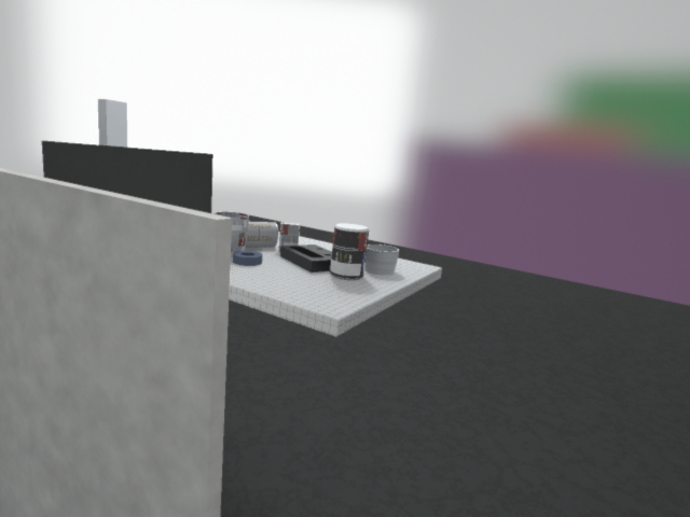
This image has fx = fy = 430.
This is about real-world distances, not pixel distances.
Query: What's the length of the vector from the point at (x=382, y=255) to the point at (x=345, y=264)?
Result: Roughly 0.106 m
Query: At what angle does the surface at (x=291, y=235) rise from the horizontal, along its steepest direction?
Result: Roughly 90°
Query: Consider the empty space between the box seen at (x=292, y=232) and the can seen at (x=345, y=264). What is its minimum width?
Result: Roughly 0.172 m
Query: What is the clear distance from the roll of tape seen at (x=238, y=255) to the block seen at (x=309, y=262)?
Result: Roughly 0.065 m
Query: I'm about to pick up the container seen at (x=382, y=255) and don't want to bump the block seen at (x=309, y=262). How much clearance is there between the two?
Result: Roughly 0.038 m
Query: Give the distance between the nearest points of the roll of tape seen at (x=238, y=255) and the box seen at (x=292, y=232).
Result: Roughly 0.106 m
